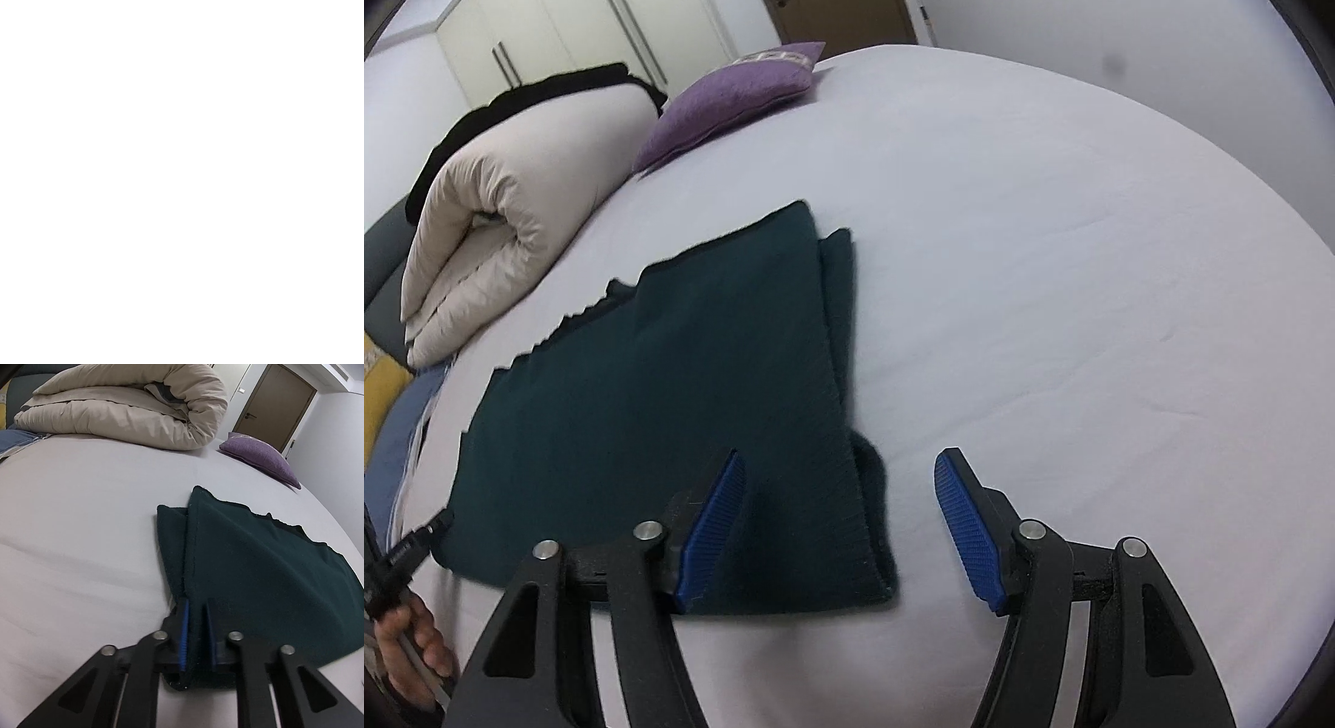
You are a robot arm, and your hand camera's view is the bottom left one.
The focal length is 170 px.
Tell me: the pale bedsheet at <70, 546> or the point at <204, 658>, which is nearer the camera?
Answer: Pretty sure it's the point at <204, 658>.
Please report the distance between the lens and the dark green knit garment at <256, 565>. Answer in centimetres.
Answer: The depth is 17 centimetres.
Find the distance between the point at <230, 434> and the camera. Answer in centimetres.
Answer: About 86 centimetres.
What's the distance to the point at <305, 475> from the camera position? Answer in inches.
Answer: It's roughly 70 inches from the lens.
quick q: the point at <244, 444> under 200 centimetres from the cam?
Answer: Yes
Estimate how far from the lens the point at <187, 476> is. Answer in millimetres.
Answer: 345 millimetres or so.
